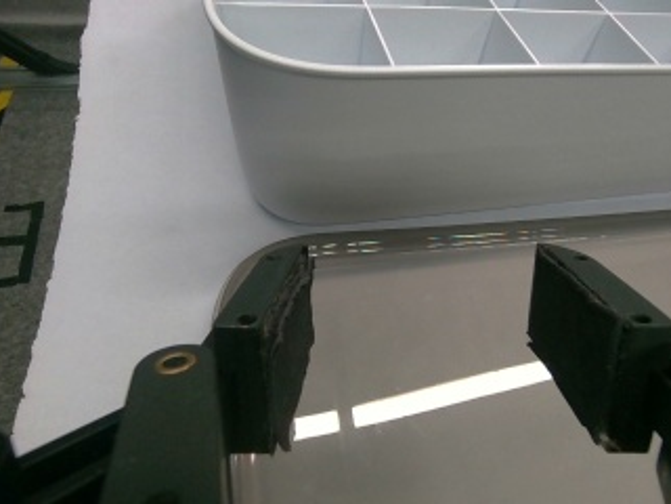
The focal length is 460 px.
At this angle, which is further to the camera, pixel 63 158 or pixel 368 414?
pixel 63 158

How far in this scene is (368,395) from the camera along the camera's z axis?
5.95 inches

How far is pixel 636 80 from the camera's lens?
5.71 inches

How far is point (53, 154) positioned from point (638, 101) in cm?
117.7

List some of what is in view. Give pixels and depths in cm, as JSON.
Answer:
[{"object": "flat tray", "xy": [477, 316], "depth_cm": 17.1}]

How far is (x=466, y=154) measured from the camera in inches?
6.46

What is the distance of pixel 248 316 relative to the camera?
0.08 meters

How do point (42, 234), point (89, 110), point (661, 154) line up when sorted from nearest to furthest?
point (661, 154), point (89, 110), point (42, 234)

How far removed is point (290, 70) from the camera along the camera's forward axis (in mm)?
125

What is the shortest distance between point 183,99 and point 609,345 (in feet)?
0.73

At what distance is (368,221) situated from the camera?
7.55 inches

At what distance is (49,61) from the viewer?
1.17m

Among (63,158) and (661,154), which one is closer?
(661,154)

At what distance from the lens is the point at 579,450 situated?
0.471 ft

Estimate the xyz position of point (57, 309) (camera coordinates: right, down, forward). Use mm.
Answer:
(-94, 20, 163)

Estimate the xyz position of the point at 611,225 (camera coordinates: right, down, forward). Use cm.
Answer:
(12.9, -1.2, 20.2)

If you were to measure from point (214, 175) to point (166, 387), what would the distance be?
15.3 centimetres

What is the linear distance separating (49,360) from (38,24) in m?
1.53
